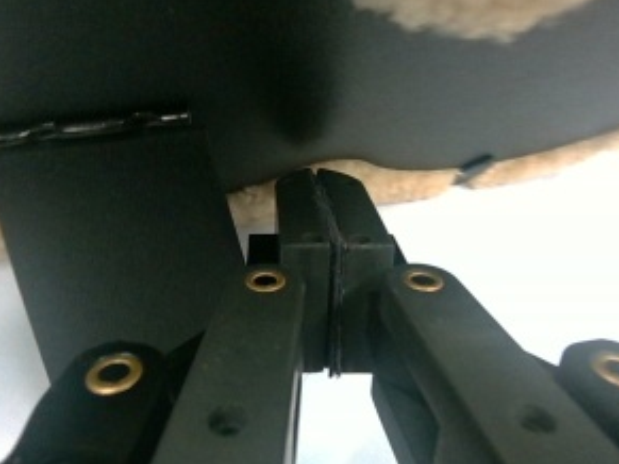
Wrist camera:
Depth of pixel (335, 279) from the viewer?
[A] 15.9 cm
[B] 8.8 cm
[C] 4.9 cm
B

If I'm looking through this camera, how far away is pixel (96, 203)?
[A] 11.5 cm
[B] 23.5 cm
A

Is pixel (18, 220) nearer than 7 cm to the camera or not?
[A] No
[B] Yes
A

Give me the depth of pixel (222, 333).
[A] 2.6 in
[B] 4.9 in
A

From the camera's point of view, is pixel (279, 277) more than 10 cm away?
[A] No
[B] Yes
A

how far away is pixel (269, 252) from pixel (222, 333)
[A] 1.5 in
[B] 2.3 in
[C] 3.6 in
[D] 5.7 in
A

